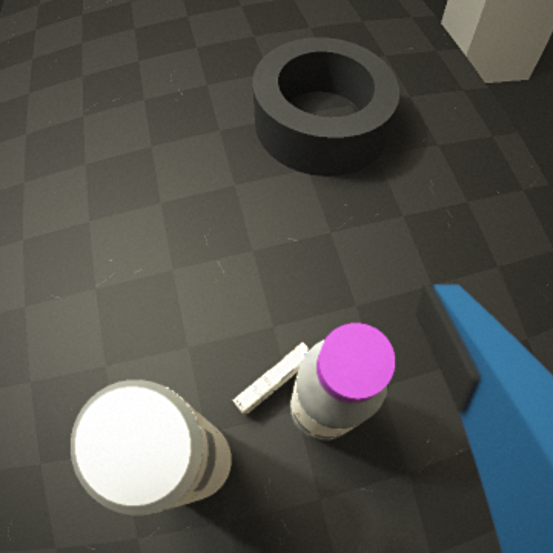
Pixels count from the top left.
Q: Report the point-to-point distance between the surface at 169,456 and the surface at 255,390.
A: 12.4 cm
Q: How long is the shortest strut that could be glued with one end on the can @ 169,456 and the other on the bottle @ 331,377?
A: 4.4 cm
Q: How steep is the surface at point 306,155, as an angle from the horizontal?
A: 90 degrees
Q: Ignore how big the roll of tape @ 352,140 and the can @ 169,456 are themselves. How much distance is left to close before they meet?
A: 20.3 cm
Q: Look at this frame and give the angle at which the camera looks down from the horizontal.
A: 66 degrees
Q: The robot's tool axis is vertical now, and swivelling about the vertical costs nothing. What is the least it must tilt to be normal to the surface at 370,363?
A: 0 degrees
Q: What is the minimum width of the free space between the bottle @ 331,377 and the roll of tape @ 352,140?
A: 15.7 cm
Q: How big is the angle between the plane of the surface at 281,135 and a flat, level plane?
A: 90 degrees
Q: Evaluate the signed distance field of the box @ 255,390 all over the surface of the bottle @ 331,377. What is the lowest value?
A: 0.8 cm
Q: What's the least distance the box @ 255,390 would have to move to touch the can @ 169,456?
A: 1.8 cm
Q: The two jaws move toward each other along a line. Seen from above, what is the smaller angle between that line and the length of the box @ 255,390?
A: 40 degrees
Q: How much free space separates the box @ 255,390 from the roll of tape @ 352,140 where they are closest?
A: 14.1 cm
